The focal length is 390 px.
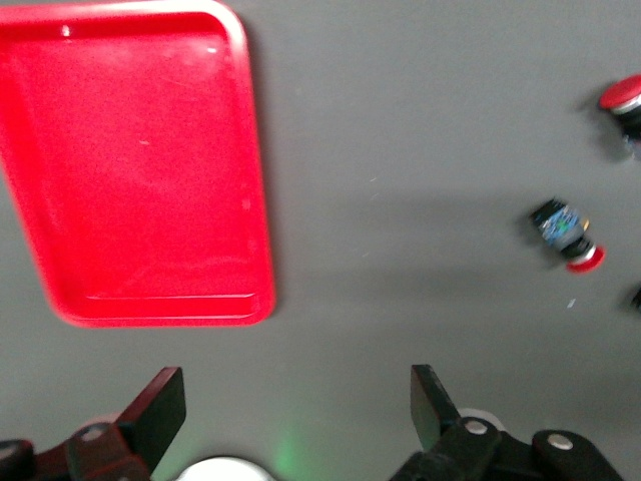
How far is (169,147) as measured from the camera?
1.338 feet

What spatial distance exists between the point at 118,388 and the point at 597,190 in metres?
0.642

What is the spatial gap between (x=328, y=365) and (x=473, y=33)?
15.95 inches

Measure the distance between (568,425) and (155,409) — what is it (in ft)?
1.943

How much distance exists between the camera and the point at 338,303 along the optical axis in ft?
1.539

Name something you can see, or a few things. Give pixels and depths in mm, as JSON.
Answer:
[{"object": "red tray", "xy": [141, 170], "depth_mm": 418}, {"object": "red button", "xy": [570, 233], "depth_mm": 402}]

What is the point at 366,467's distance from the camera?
22.53 inches

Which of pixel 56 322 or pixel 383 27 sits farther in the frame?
pixel 56 322

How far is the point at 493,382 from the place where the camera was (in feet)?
1.653

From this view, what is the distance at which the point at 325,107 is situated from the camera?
15.27 inches

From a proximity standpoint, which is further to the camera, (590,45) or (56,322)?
(56,322)

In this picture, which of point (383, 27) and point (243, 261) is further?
point (243, 261)

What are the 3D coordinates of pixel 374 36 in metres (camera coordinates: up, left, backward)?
(0.196, -0.047, -0.363)

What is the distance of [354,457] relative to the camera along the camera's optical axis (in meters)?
0.565

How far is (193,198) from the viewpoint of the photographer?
1.402ft

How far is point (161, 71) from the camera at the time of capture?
38.1 cm

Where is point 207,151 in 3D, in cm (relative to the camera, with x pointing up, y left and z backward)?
(9.8, 12.2, -40.7)

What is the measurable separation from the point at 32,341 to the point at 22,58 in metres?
0.349
